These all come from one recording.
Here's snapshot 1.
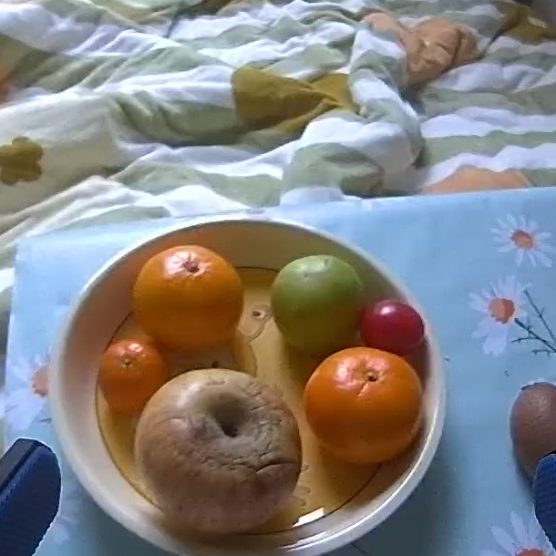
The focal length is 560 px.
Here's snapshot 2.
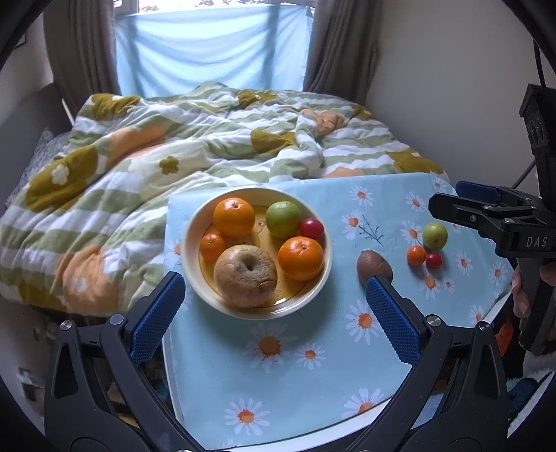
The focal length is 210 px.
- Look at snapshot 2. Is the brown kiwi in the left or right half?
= right
